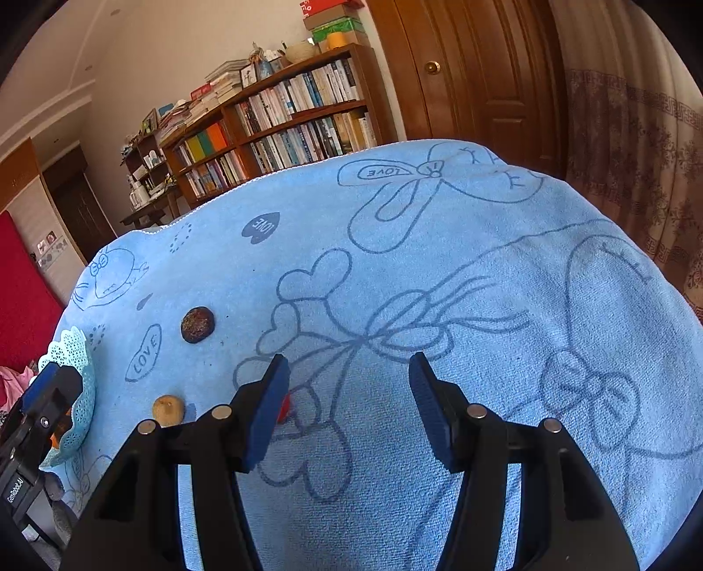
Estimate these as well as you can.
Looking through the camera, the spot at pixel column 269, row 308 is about 0.238 m away.
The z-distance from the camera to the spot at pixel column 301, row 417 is 0.155 m.
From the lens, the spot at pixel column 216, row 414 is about 0.072 m away.
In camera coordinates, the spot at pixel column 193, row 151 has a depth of 1.558 m.
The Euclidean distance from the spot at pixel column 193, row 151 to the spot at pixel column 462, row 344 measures 2.124 m.
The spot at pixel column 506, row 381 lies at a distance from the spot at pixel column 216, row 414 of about 0.148 m.
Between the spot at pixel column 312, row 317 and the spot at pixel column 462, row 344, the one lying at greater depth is the spot at pixel column 312, row 317.
